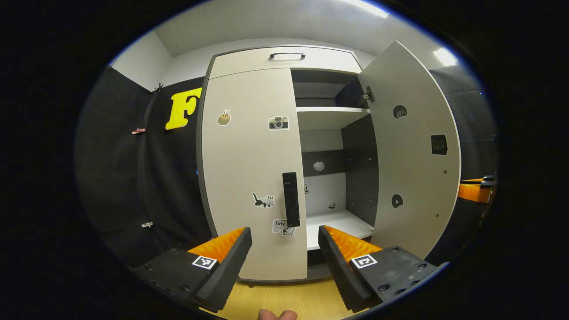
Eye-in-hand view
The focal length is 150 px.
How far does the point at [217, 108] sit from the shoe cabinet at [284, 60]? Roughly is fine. Roughly 11 in in a straight line.
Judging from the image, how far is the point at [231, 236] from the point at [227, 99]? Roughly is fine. Straight line: 15 in.
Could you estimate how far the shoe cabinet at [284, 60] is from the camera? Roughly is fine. About 14 in.
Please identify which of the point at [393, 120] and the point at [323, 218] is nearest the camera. The point at [393, 120] is nearer.
